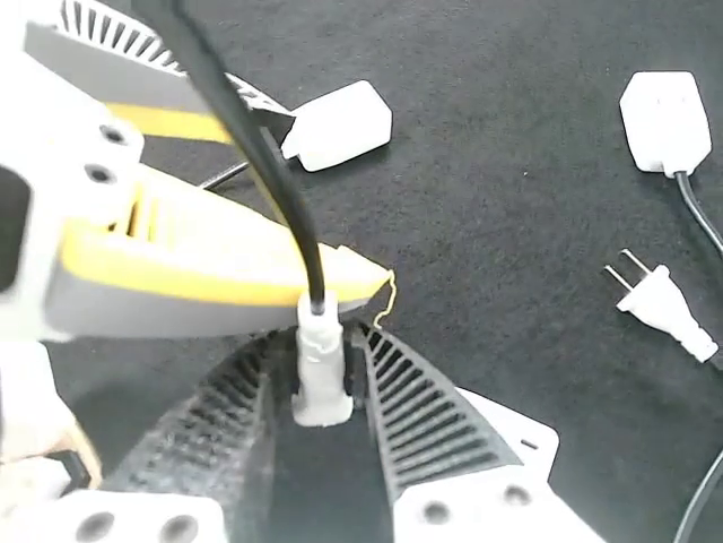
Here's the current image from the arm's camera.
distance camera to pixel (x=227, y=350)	22cm.
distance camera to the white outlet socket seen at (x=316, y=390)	12cm.
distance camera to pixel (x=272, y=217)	25cm.
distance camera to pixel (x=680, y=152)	23cm.
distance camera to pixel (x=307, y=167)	26cm.
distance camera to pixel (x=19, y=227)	7cm.
